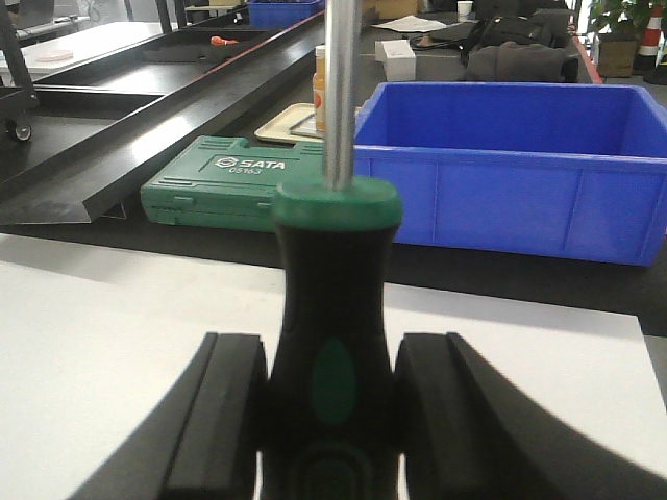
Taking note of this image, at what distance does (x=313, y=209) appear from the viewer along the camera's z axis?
0.09 meters

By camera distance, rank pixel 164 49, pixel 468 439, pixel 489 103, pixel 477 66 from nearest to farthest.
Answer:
pixel 468 439 < pixel 489 103 < pixel 477 66 < pixel 164 49

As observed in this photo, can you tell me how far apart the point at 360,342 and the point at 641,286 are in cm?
77.8

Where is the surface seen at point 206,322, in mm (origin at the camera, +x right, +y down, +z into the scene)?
(-186, 135, 773)

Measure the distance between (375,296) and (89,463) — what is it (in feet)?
1.99

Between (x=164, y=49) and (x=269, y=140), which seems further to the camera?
(x=164, y=49)

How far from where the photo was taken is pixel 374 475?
0.10 meters

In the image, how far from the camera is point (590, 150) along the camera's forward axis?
993 mm

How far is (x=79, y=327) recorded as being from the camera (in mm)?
783

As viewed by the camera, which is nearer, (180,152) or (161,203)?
(161,203)

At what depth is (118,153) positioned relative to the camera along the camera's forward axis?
4.006 ft

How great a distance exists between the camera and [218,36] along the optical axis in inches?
114.44

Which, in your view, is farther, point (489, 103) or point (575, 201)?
point (489, 103)

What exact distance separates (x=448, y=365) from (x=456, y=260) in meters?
0.74

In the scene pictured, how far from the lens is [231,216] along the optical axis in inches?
35.62

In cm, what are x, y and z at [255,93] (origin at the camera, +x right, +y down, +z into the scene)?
(-20.5, -37.9, 140.3)

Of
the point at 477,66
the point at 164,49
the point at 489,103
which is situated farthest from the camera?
the point at 164,49

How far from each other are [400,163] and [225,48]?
1.97 meters

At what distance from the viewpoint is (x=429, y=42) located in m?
2.17

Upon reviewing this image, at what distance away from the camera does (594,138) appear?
3.235ft

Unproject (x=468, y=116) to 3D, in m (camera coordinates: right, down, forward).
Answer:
(0.271, -0.231, 1.025)

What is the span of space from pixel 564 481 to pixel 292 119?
1.38 meters

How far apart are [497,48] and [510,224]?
0.89m
